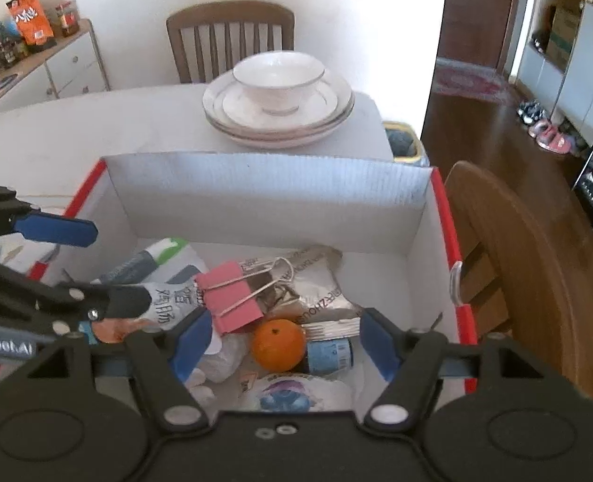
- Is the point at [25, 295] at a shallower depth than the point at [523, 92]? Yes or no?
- Yes
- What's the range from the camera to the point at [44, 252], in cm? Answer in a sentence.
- The camera sees the point at [44, 252] at a depth of 33.6 centimetres.
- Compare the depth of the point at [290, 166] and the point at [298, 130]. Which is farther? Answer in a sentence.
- Between the point at [290, 166] and the point at [298, 130], the one lying at greater depth is the point at [298, 130].
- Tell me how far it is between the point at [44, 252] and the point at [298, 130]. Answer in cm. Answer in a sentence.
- Between the point at [44, 252] and the point at [298, 130], the distance is 33.4 centimetres.
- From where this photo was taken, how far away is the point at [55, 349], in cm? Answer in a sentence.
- The point at [55, 349] is at a depth of 7.1 centimetres.
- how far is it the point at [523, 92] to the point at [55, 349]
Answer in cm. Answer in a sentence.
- Measured point to point, the point at [523, 92] and the point at [55, 349] are 302.1 centimetres apart.
